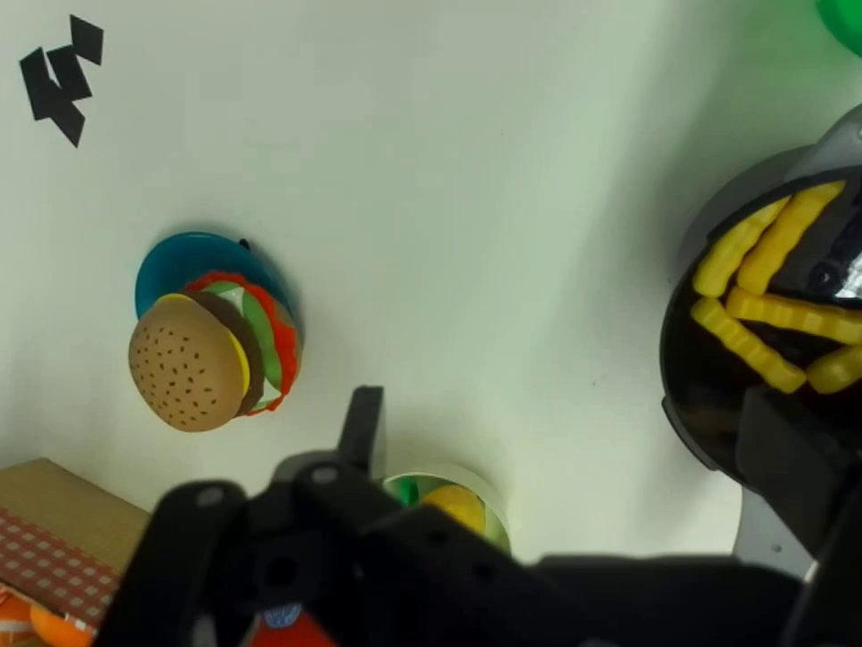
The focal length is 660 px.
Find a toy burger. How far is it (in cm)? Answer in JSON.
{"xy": [215, 340], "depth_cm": 29.6}
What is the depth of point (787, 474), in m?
0.137
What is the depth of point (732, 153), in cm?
26.4
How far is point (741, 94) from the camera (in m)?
0.255
